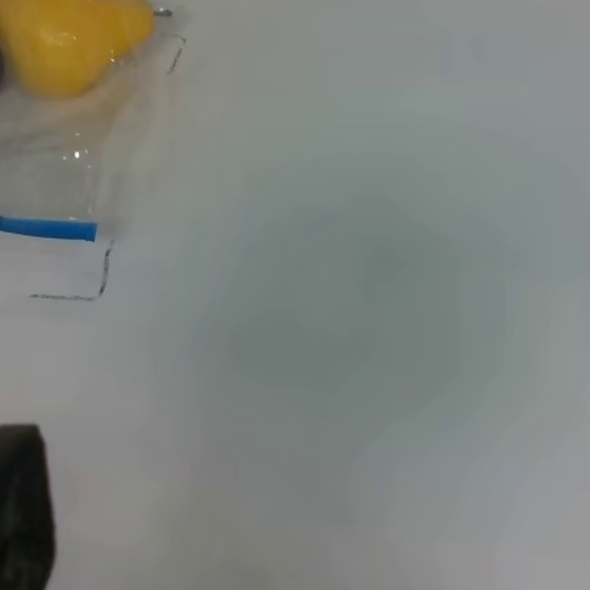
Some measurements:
- L/R offset to the pear at (62, 25) from the tips? Measure in centimetres.
- left by 15.0 centimetres
- how far ahead of the gripper tips is the pear at (62, 25) along its axis
Measure in centimetres.
- 40.8 centimetres
